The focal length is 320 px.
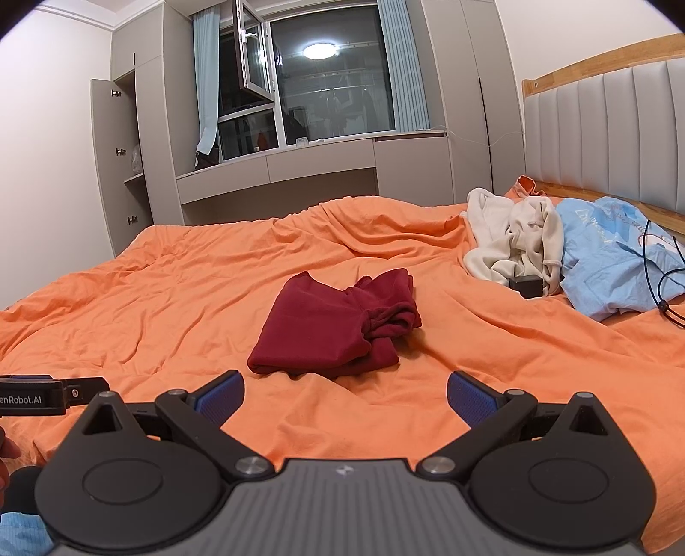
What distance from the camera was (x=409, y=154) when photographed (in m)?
1.778

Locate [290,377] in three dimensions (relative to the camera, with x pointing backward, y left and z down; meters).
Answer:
(-0.406, 0.071, 0.106)

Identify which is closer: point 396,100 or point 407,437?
point 407,437

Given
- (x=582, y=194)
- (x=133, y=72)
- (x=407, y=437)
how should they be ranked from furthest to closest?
(x=133, y=72), (x=582, y=194), (x=407, y=437)

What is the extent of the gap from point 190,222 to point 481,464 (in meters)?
2.357

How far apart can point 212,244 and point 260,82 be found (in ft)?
5.411

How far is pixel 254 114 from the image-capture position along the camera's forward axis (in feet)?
7.727

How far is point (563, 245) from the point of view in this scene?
54.1 centimetres

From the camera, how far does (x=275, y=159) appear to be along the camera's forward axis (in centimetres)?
182.8

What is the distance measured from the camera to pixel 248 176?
1.874 m

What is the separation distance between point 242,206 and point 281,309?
1895 millimetres

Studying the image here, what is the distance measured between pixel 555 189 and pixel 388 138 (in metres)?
1.046

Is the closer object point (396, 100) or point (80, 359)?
point (80, 359)

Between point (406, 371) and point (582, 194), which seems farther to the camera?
point (582, 194)

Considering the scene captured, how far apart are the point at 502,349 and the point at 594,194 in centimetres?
90.6

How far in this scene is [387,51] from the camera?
1.873 m

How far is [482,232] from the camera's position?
78.8cm

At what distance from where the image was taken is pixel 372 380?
16.17 inches

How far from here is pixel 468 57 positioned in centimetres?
149.0

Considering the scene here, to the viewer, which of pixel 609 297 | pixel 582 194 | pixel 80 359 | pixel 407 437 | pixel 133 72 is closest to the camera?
pixel 407 437

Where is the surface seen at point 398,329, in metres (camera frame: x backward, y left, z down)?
(-0.442, -0.076, 0.046)

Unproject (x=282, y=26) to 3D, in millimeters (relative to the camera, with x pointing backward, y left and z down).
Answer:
(-2094, 567, -2486)

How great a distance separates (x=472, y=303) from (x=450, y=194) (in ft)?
5.179
